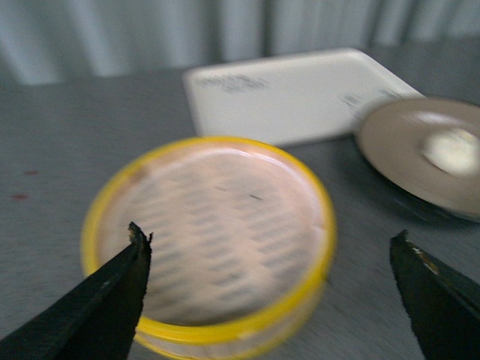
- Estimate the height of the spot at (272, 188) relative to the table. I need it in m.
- 0.031 m.
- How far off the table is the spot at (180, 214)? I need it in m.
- 0.028 m.
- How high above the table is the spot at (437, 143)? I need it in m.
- 0.044 m.
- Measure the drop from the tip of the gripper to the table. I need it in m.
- 0.187 m.
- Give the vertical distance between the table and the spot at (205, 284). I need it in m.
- 0.028 m.
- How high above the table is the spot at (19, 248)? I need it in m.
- 0.000 m.
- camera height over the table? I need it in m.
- 0.270 m.
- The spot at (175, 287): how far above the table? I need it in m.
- 0.028 m.
